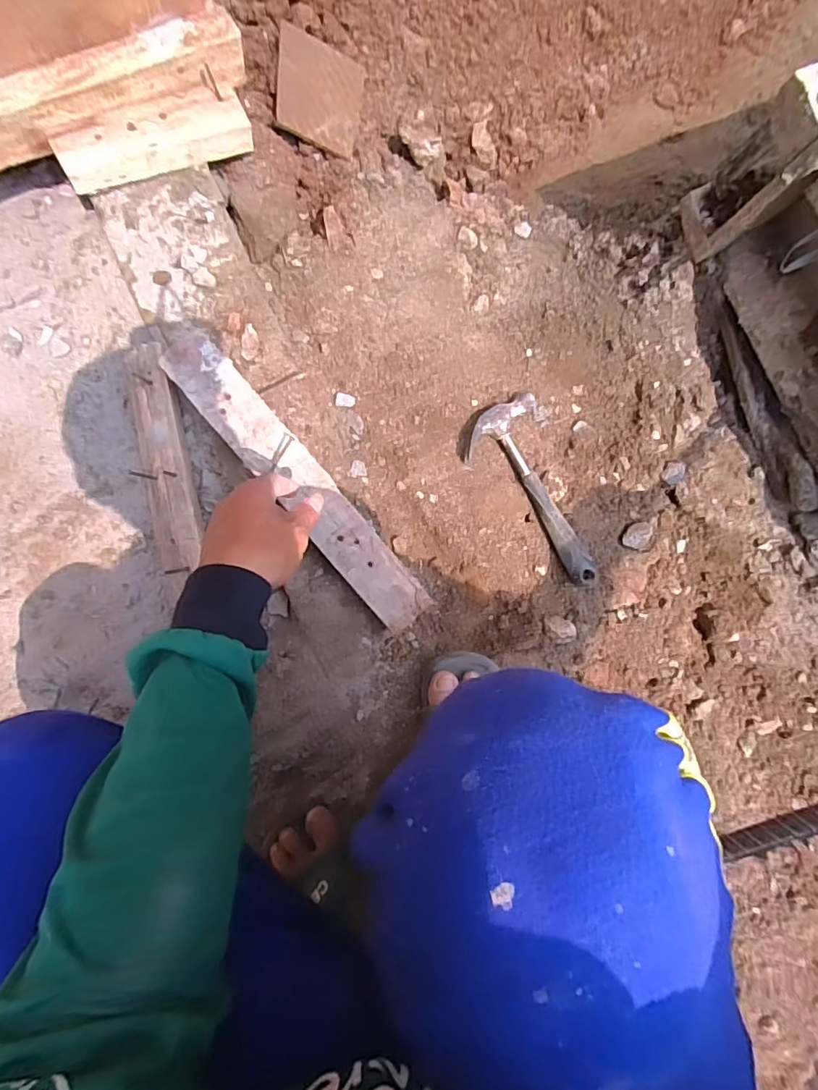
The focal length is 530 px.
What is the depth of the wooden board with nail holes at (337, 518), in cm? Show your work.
Endpoints: (172, 338), (415, 619)
Physical size ≈ 40.0 cm
Size in the image = √((415 − 172)² + (619 − 338)²) = 371 px
Depth = focal length × physical size / size in the image = 530 × 40.0 / 371 = 57.1 cm
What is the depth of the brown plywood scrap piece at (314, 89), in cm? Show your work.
Endpoints: (282, 21), (350, 158)
Physical size ≈ 19.9 cm
Size in the image = √((350 − 282)² + (158 − 21)²) = 153 px
Depth = focal length × physical size / size in the image = 530 × 19.9 / 153 = 68.9 cm
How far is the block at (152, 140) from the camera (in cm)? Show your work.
Endpoints: (59, 165), (246, 115)
Physical size ≈ 21.9 cm
Size in the image = √((246 − 59)² + (165 − 115)²) = 194 px
Depth = focal length × physical size / size in the image = 530 × 21.9 / 194 = 59.8 cm
